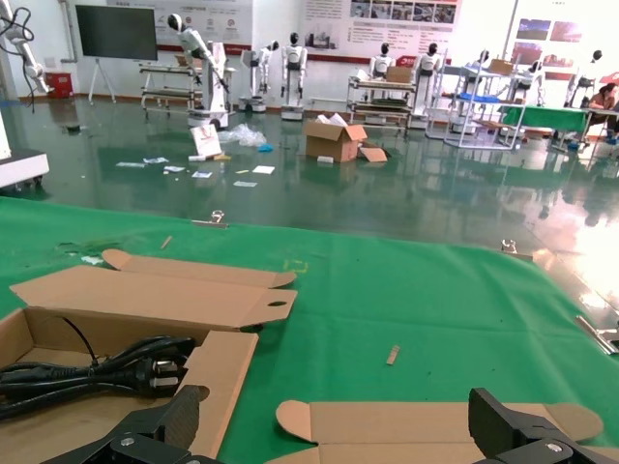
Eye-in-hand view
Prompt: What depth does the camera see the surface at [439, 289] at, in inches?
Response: approx. 23.5 inches

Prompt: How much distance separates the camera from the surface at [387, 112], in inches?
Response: approx. 219.7 inches

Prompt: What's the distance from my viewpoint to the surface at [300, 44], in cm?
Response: approx. 562.6 centimeters

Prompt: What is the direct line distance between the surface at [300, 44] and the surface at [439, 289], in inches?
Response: approx. 229.4 inches

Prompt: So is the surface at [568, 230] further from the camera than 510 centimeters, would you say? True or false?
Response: false

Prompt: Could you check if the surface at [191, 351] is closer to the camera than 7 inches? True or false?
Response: false

